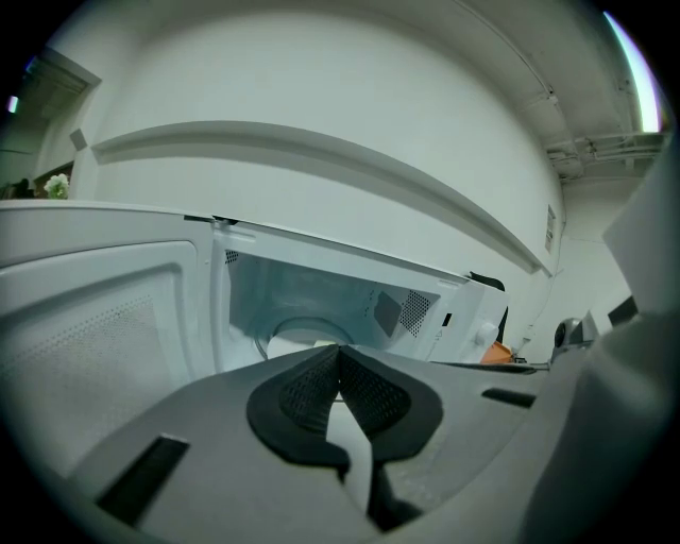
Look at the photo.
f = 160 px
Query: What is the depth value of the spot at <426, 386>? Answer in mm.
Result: 54mm.
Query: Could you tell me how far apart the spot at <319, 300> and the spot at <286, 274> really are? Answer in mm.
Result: 118mm or so.
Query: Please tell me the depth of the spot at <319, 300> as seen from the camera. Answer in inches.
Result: About 17.9in from the camera.
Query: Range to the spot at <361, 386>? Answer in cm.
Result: About 8.2cm from the camera.
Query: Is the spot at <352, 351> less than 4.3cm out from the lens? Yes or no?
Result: no
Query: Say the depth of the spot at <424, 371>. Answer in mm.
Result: Maybe 65mm.
